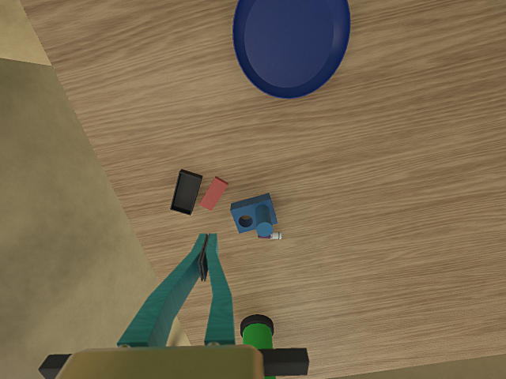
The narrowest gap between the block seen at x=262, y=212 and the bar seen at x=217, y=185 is 27 mm.
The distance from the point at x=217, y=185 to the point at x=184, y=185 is 65 mm.
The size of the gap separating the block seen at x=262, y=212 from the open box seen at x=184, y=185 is 69 mm.
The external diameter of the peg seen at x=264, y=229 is 28 mm.
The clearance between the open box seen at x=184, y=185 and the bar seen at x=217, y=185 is 9 mm.
